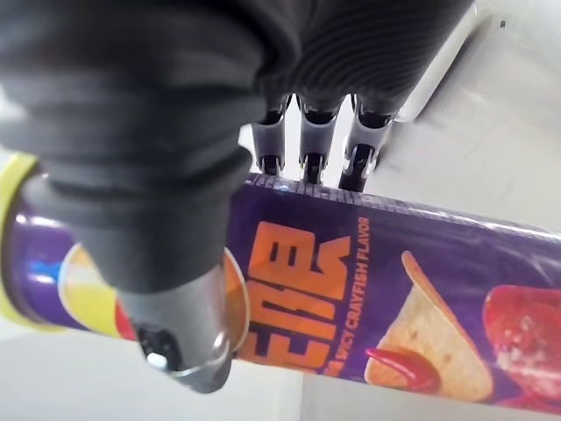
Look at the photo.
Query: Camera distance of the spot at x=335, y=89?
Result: Approximately 72 millimeters.
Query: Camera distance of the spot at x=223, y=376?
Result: Approximately 88 millimeters.
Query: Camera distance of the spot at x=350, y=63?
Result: Approximately 64 millimeters.
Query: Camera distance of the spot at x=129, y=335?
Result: Approximately 101 millimeters.
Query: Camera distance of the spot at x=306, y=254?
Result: Approximately 95 millimeters.
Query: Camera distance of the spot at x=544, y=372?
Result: Approximately 92 millimeters.
